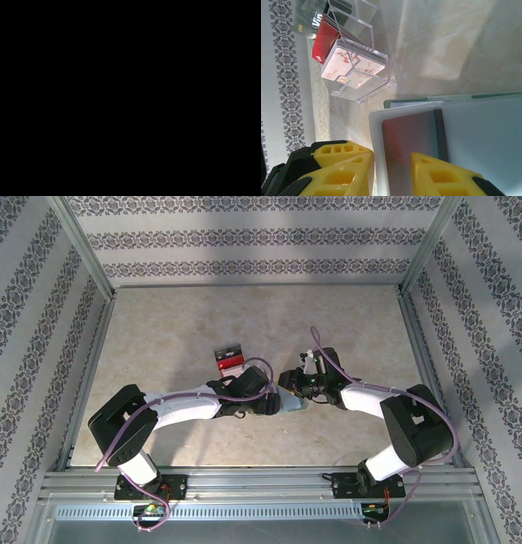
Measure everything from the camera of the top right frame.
Measured at the fingertips, my distance to the dark reddish card near (403, 130) is 2 centimetres.
